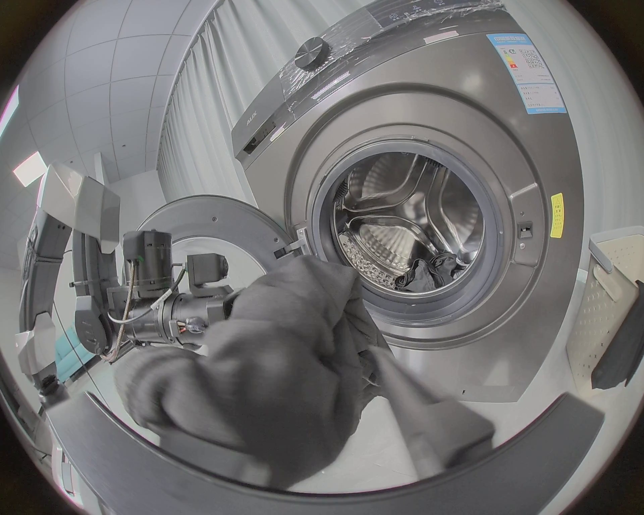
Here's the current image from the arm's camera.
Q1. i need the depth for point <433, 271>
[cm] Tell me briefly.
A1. 42 centimetres, roughly.

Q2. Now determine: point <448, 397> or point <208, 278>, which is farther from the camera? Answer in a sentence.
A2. Point <448, 397> lies farther out.

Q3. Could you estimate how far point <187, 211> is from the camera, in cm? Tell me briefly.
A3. Close to 28 centimetres.

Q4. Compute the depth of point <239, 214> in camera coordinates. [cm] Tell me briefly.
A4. About 32 centimetres from the camera.

